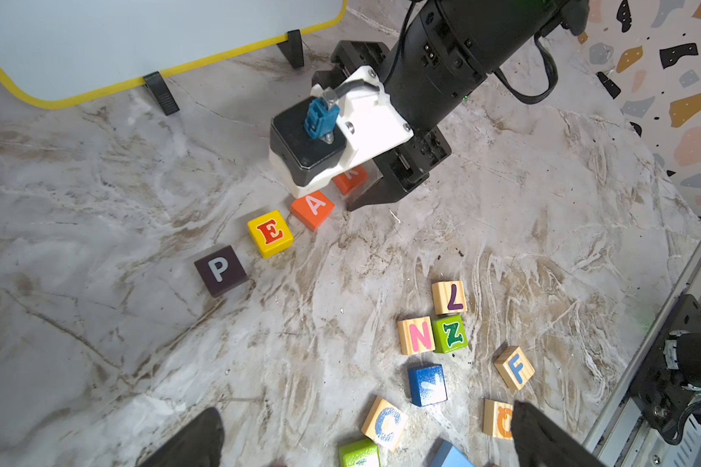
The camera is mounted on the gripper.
The gripper tips — how far from the green block near 359,454 in cm? No need to be exact.
About 16 cm
